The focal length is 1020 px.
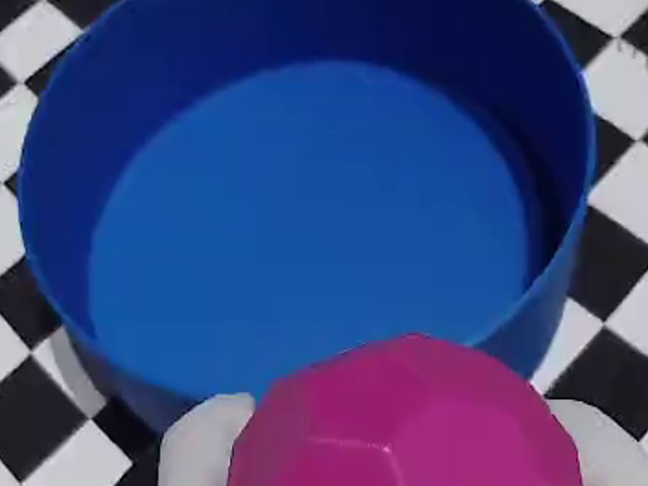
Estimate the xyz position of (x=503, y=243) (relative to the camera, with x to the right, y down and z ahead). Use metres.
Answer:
(0.035, 0.000, 0.198)

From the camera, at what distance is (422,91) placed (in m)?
0.220

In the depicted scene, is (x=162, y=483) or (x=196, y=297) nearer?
(x=162, y=483)

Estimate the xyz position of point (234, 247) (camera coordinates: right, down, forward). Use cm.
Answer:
(-1.8, 0.1, 20.5)

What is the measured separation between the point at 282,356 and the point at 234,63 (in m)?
0.070

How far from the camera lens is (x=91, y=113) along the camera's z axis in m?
0.197

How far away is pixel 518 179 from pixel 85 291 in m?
0.092

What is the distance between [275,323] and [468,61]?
0.067 m

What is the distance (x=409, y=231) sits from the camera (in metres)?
0.203

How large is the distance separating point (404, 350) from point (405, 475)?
0.65 inches

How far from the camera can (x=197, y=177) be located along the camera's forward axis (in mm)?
215

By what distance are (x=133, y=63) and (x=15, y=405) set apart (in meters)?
0.074

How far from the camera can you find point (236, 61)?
0.728 ft

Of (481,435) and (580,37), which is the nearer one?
(481,435)

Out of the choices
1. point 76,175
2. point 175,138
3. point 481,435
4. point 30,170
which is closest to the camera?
point 481,435

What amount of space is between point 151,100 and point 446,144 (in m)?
0.064

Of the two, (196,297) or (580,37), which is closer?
(196,297)

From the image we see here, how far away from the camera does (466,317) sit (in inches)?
7.52

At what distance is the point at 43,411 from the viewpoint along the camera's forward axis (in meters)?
0.190

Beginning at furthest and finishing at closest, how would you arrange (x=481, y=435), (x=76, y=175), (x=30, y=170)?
(x=76, y=175), (x=30, y=170), (x=481, y=435)

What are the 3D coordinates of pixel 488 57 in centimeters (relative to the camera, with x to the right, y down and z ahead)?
(3.3, -3.7, 19.9)

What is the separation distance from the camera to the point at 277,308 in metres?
0.197

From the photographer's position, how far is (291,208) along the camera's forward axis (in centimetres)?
20.8
